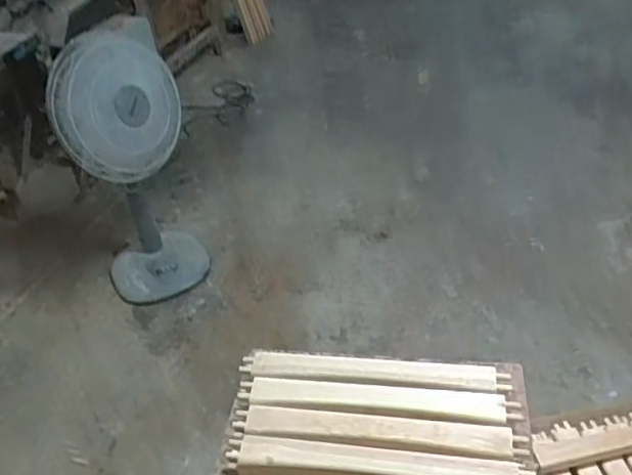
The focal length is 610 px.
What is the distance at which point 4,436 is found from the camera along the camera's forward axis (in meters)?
1.68

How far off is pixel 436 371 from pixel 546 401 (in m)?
0.90

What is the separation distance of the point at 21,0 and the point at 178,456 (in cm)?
165.8

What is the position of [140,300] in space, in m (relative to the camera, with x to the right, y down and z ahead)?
(-0.600, 0.215, 2.080)

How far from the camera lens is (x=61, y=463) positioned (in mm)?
1622

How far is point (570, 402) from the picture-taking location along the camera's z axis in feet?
5.46

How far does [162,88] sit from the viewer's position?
1.71 m

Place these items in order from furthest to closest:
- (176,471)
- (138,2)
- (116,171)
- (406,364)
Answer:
(138,2) → (116,171) → (176,471) → (406,364)

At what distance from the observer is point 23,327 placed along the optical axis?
1.99 meters

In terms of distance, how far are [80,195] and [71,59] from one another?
1109 mm

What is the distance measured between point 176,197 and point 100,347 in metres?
0.68

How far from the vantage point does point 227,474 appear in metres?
0.87

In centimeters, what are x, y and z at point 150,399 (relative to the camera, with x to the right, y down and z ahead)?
(-48.3, 47.4, 177.7)

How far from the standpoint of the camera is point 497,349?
5.957 feet

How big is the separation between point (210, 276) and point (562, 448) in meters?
1.33

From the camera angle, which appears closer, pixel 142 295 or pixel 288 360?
pixel 288 360

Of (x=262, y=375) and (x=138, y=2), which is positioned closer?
(x=262, y=375)

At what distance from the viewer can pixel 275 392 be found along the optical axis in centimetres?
91.4

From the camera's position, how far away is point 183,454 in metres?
1.65

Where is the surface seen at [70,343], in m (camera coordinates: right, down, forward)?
(-0.784, 0.337, 1.938)

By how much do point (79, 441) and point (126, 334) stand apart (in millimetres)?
370

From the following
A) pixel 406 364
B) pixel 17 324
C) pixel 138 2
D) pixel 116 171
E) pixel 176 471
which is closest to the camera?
pixel 406 364

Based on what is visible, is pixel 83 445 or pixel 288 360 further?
pixel 83 445
